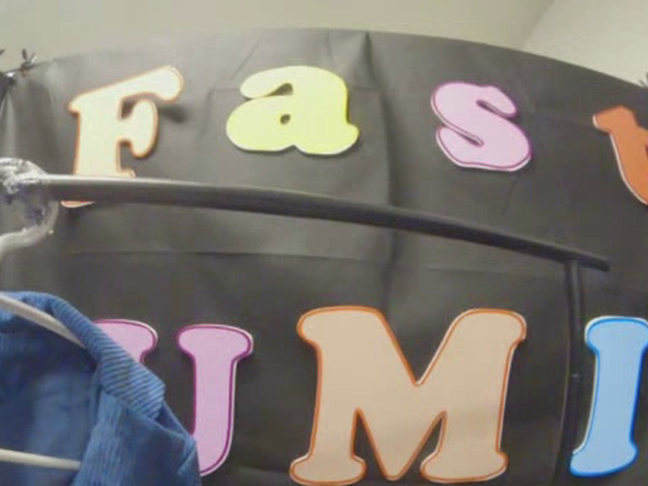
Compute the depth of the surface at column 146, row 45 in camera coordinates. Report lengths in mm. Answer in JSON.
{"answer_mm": 1015}
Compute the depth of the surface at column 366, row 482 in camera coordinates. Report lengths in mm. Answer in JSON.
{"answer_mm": 591}
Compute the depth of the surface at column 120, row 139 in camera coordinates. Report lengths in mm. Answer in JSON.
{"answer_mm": 866}
